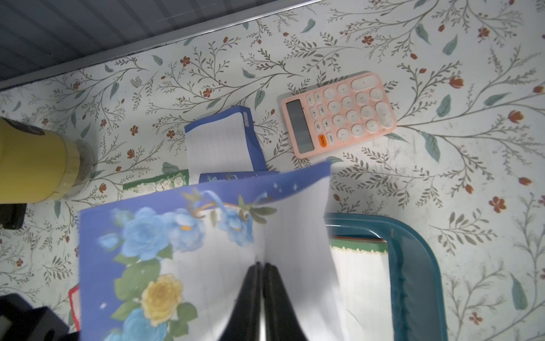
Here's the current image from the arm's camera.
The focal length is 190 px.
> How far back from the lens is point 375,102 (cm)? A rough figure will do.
~26 centimeters
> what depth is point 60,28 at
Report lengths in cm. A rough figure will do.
~35 centimeters
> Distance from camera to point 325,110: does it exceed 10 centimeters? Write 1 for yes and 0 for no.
1
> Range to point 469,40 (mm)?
~260 millimeters
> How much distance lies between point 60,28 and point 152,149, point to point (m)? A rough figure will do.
~0.28 meters
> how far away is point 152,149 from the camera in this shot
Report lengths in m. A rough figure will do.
~0.33 meters
